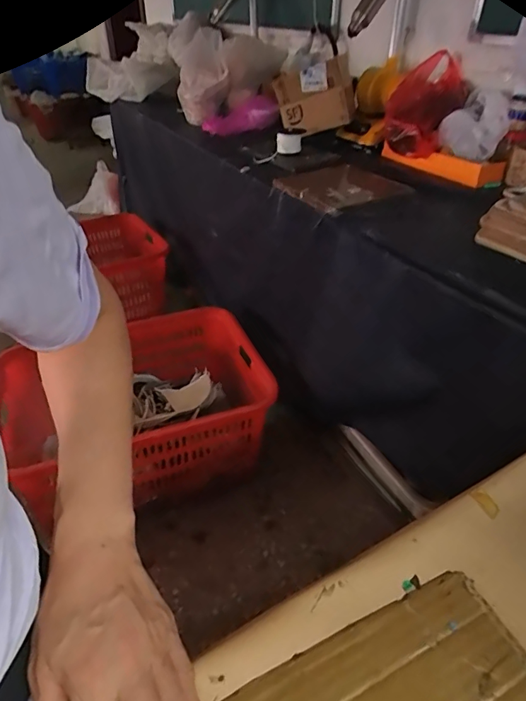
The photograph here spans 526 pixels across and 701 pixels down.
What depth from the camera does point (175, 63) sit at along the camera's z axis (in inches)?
85.16

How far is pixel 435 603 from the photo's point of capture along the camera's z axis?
31.4cm

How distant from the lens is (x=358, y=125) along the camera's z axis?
1.436 m

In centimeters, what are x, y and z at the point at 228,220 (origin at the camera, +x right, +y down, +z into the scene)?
(-12.7, -47.8, 164.5)

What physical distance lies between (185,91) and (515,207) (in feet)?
4.147

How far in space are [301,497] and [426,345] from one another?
0.627 meters

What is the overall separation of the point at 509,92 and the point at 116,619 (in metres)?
1.428

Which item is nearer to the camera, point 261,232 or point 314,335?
point 314,335

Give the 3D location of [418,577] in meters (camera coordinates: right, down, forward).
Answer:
(0.115, 0.168, 0.328)

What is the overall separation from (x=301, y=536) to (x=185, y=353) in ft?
2.164

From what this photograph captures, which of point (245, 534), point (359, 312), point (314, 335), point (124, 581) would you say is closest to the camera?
point (124, 581)

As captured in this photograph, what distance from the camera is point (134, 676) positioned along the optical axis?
23.7 cm

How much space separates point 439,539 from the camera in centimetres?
34.5

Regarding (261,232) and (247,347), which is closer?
(247,347)

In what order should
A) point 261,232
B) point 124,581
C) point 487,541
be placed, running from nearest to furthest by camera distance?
point 124,581, point 487,541, point 261,232

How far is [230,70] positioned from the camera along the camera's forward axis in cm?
157.8

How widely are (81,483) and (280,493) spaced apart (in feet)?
3.374

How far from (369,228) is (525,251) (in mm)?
290

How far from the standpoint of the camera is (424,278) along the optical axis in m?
0.778

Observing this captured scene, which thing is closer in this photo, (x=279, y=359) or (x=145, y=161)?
(x=279, y=359)

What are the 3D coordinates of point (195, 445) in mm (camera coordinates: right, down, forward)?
(-168, 238, 1116)

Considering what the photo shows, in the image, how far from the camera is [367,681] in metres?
0.277

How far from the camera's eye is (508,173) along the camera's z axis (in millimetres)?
1168
